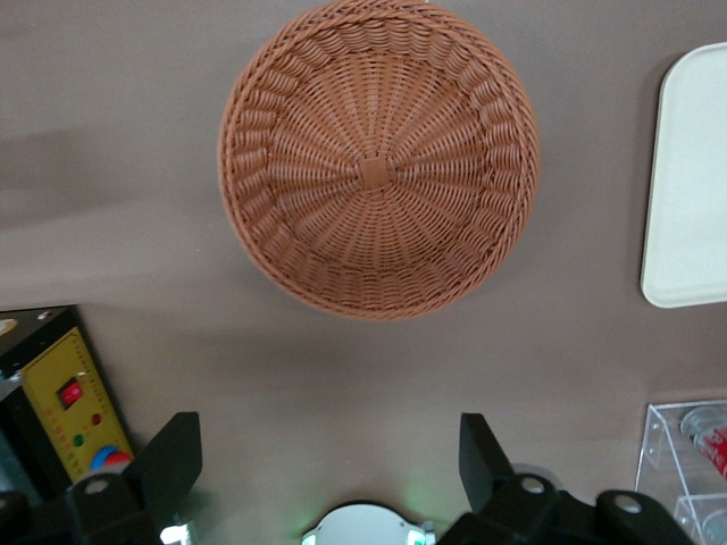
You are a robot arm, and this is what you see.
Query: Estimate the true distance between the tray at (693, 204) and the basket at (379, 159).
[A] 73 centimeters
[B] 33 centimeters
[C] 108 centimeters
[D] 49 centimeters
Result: B
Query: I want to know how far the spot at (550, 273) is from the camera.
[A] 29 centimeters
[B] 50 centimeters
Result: B
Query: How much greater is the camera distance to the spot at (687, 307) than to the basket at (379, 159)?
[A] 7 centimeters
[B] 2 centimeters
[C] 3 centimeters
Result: A
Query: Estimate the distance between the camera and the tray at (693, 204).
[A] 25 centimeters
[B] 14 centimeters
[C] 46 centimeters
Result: C
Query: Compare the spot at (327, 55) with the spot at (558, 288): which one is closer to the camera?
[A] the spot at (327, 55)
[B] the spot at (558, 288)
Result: A
